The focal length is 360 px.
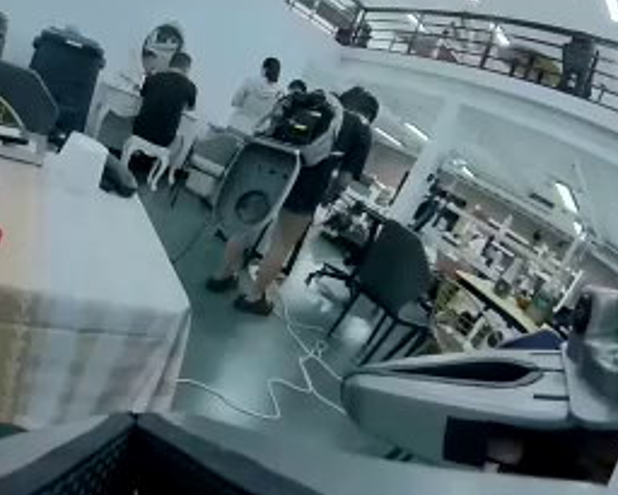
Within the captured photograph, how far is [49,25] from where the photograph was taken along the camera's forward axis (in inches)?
88.80

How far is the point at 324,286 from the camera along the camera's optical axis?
3.143 metres

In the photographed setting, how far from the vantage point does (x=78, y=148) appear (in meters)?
0.630

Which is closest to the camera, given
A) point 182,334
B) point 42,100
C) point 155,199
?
point 182,334

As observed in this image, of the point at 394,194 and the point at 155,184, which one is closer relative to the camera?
the point at 155,184

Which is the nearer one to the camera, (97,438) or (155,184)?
(97,438)

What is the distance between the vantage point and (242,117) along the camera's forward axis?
129.95 inches

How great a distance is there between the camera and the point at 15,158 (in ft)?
2.012

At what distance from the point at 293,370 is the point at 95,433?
5.953ft

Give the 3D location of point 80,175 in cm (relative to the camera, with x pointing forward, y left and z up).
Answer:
(64.6, 46.1, 15.8)

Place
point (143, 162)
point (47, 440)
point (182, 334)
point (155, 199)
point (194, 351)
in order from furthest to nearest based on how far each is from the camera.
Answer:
1. point (143, 162)
2. point (155, 199)
3. point (194, 351)
4. point (182, 334)
5. point (47, 440)

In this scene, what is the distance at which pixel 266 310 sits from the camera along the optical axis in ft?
7.008

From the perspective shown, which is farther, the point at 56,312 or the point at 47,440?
the point at 56,312

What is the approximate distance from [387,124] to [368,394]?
5821mm

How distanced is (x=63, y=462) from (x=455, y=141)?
5.597 m

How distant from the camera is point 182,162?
328.2cm

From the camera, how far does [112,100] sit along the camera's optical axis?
2.864 m

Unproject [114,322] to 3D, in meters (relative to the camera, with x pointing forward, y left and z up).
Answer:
(0.436, 0.251, -0.106)

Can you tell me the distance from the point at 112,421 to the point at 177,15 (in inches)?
155.47

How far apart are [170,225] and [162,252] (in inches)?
80.19

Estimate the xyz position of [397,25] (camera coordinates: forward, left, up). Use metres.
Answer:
(5.516, -1.582, 3.299)

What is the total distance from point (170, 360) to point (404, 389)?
0.455 meters

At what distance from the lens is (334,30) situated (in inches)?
221.75
